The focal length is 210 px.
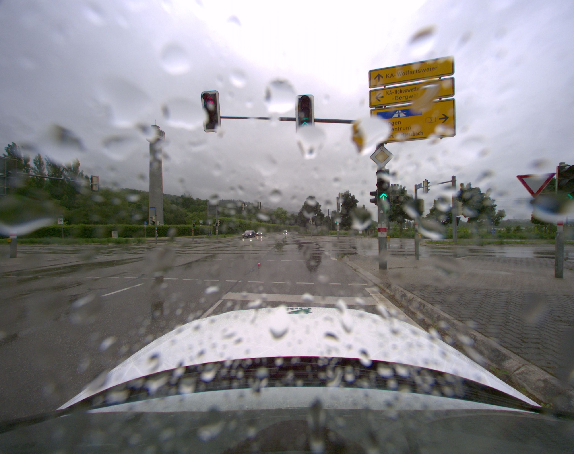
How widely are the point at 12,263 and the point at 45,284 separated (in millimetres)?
8188

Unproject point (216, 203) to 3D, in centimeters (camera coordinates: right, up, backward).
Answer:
(-1348, 392, -3903)

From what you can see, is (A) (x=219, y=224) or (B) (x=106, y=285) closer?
(B) (x=106, y=285)

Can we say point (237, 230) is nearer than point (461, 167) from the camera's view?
No

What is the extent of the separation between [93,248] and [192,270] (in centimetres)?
2765

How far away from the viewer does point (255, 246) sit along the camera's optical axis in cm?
1825

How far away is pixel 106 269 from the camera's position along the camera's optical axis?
8.64m

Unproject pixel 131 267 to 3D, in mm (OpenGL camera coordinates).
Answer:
(-6678, -1709, -8969)

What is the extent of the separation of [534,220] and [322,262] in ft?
206

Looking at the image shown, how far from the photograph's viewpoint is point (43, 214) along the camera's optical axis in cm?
7417

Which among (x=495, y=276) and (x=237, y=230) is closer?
(x=495, y=276)

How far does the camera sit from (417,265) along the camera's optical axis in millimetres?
8270

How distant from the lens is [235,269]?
26.0 feet

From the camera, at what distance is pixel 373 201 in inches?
312

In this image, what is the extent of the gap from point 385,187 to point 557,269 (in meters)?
6.57

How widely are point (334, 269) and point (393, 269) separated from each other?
1972 mm

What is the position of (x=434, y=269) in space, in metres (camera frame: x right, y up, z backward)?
(4.97, -1.48, -7.43)

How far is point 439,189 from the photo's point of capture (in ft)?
23.7

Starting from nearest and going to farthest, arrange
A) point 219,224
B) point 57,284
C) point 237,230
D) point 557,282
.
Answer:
point 557,282, point 57,284, point 219,224, point 237,230

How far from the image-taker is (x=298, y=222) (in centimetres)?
6456

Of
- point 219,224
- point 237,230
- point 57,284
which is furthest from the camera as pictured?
point 237,230

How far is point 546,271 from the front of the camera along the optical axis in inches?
282

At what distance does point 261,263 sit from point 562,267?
11.1m
